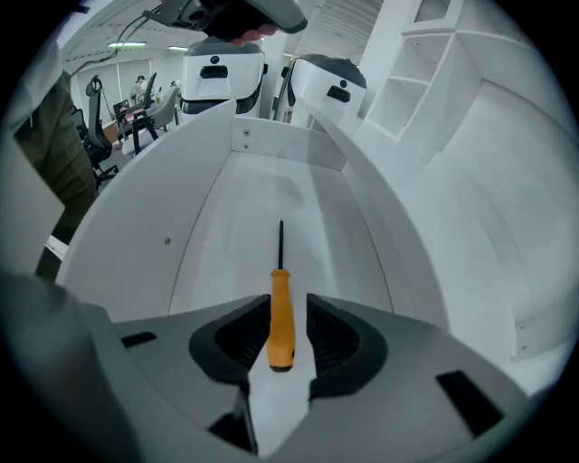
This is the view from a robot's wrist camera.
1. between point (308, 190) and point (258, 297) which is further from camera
point (308, 190)
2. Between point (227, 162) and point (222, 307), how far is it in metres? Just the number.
0.281
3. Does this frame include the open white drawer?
Yes.
